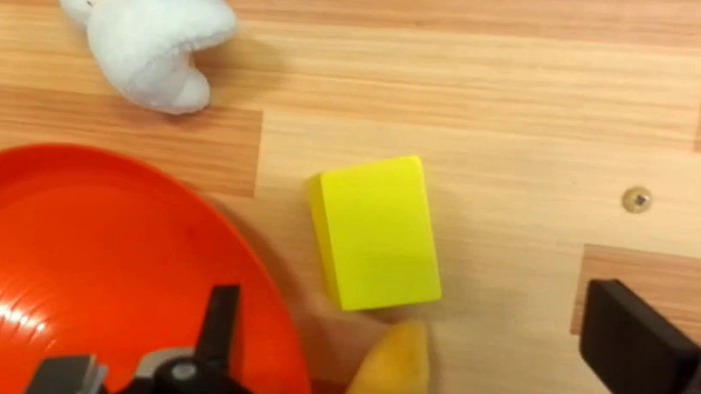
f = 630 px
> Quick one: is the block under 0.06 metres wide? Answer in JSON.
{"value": true}
